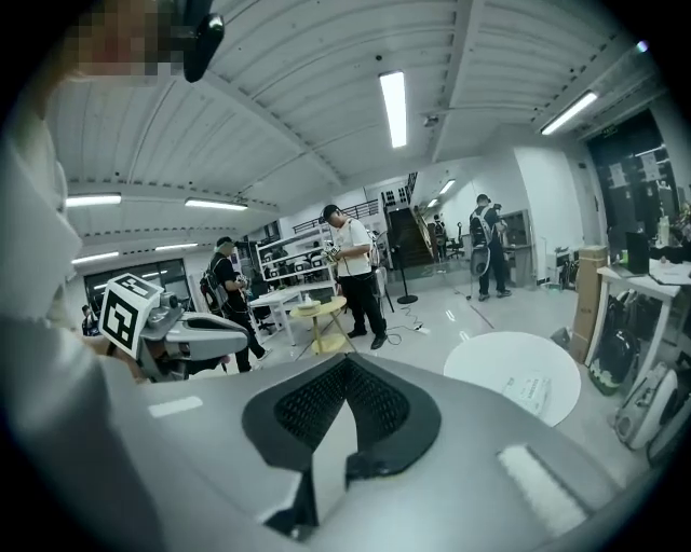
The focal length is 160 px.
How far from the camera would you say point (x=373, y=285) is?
5.9 ft.

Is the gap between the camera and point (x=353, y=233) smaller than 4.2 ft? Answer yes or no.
No.

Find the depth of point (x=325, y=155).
7.7 ft.

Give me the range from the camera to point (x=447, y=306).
7.4 ft.

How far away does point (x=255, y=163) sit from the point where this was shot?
6.6 ft.

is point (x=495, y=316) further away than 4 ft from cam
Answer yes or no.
Yes.

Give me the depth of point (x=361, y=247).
5.4 ft.

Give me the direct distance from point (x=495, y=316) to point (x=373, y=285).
5.3 ft.

